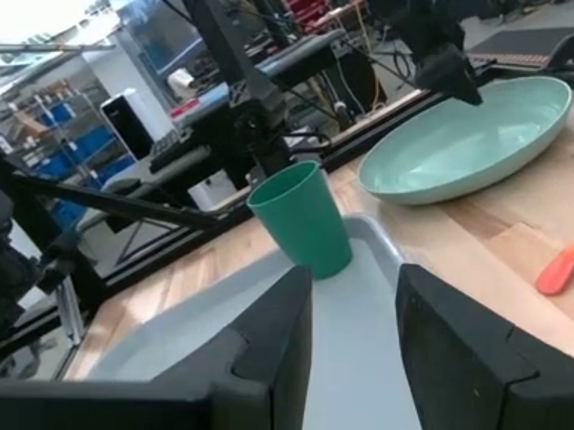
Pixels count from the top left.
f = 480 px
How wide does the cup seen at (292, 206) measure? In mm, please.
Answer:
70 mm
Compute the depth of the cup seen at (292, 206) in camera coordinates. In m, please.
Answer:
0.453 m
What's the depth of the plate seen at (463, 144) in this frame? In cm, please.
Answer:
62.6 cm
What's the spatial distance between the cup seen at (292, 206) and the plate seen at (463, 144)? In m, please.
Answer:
0.288 m
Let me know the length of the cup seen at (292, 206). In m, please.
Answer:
0.121 m
